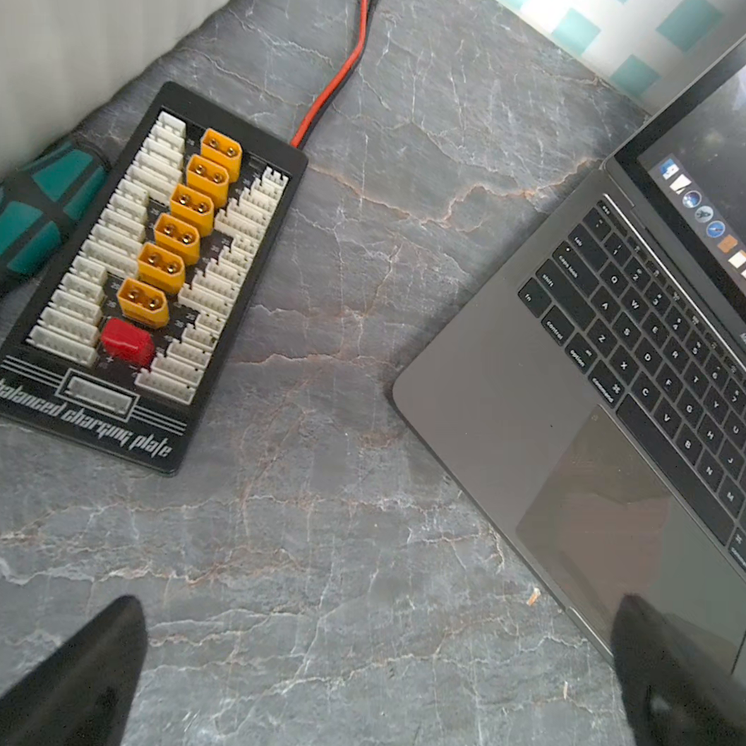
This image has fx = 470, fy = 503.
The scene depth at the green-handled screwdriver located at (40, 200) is 17 centimeters.
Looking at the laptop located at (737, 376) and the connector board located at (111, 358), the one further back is the laptop.
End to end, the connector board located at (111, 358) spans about 14 centimeters.
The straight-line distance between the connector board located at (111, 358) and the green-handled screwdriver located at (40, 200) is 6 centimeters.
